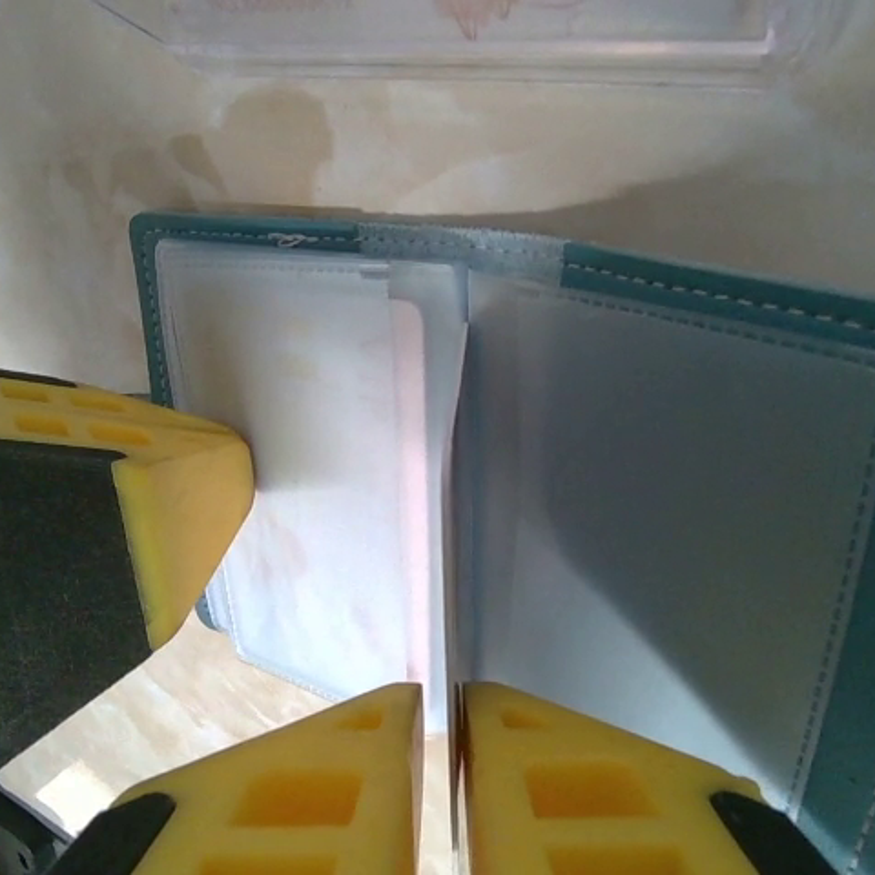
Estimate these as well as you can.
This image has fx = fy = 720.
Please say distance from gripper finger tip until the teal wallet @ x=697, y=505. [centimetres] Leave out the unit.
4.6
